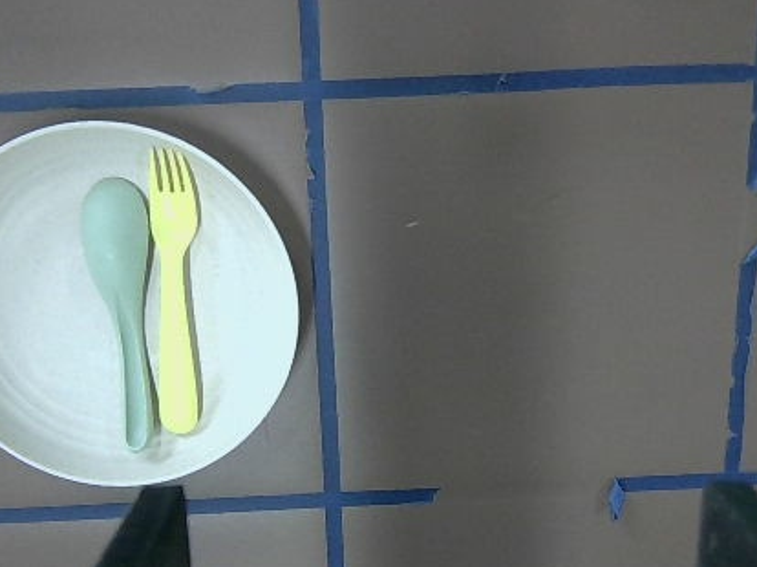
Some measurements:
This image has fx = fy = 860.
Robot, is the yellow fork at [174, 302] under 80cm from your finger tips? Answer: Yes.
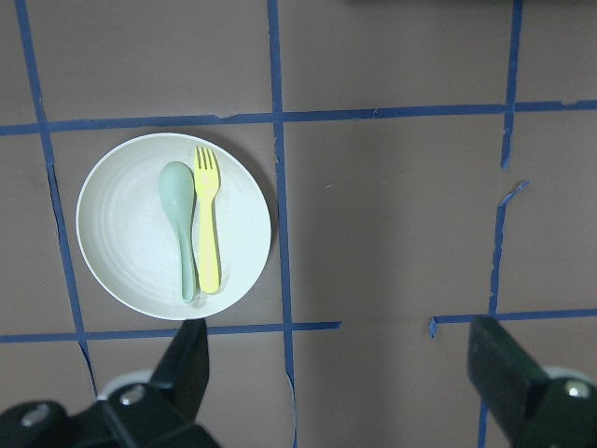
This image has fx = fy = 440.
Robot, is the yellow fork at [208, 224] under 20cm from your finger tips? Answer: No.
